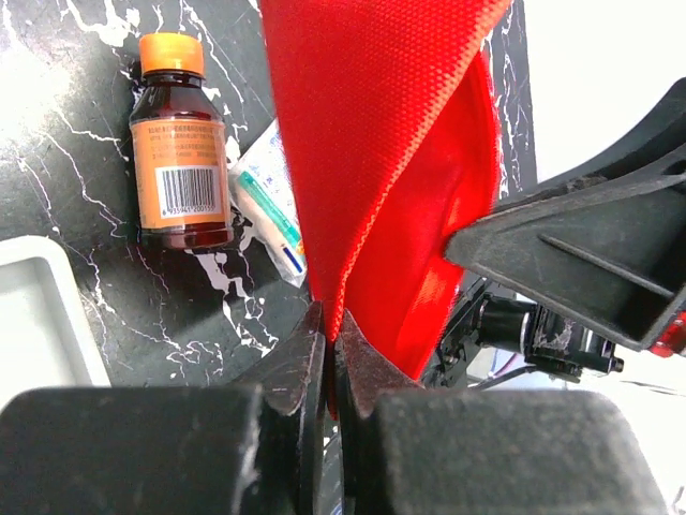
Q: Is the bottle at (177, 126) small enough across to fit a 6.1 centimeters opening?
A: Yes.
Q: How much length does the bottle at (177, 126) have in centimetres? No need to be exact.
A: About 10 centimeters.
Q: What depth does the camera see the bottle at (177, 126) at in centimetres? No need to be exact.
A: Around 19 centimeters.
